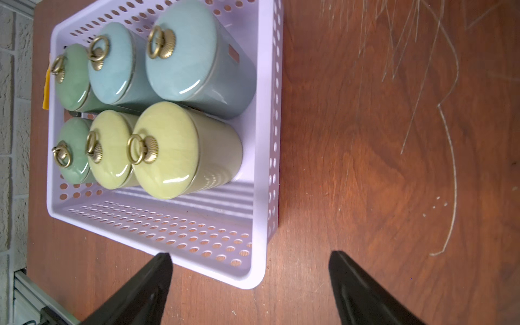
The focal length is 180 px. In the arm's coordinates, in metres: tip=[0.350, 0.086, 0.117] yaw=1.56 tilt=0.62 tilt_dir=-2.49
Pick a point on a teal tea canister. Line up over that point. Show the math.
Teal tea canister: at (120, 84)
Spot straight below the gripper: (269, 245)
Gap right in the image ~ -0.154 m
Gap up in the image ~ 0.121 m
Image right, in the arm's axes = (cos(yaw), sin(yaw)) = (cos(1.56), sin(1.56)) = (0.011, 1.000)
Image up, in the arm's axes = (-sin(yaw), cos(yaw)) = (-1.000, 0.011)
Move = gap right * image right + gap up * image up = -0.154 * (0.011, 1.000) + 0.121 * (-1.000, 0.011) = (-0.123, -0.153) m
Target = tip + move = (0.350, 0.086) + (-0.123, -0.153) = (0.227, -0.067) m
Length of the move = sqrt((-0.123)**2 + (-0.153)**2) = 0.196 m
Lined up before the move (within 0.02 m)? 0.196 >= 0.02, so no
